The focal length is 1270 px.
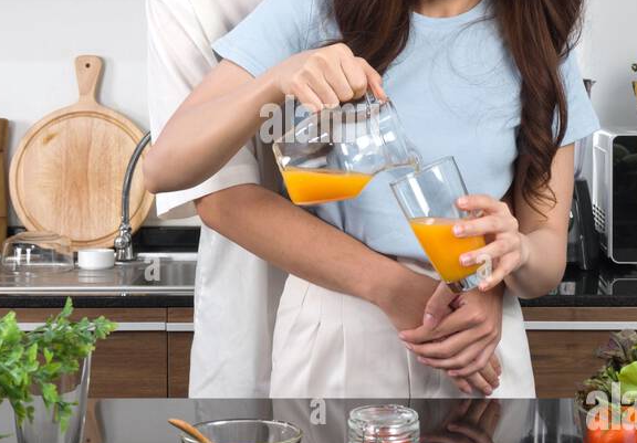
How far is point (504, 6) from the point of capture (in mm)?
1732

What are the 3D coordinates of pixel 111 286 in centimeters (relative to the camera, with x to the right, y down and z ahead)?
(-46, 14, 284)

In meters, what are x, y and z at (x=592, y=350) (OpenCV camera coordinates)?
(0.59, 0.28, 2.73)

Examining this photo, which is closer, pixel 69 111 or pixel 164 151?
pixel 164 151

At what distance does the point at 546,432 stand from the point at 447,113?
17.9 inches

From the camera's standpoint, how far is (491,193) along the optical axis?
1.76 meters

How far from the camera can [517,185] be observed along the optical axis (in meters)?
1.79

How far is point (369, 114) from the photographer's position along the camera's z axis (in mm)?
1376

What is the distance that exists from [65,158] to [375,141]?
2.11 metres

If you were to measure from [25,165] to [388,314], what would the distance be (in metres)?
1.89

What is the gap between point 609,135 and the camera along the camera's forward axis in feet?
9.90

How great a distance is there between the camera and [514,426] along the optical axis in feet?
5.00

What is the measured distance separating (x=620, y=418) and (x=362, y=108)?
0.42 m

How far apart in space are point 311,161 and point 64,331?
1.16ft

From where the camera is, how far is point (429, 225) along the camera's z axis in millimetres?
1436

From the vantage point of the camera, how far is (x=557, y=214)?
1.79 m

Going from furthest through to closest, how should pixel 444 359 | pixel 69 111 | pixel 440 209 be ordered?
pixel 69 111 > pixel 444 359 > pixel 440 209

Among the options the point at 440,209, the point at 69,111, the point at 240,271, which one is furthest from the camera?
the point at 69,111

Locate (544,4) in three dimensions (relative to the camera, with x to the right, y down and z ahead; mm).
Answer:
(306, -293, 1707)

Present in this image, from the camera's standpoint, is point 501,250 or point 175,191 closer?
point 501,250

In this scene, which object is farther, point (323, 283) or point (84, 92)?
point (84, 92)

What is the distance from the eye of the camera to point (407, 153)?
55.1 inches

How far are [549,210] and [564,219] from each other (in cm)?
3
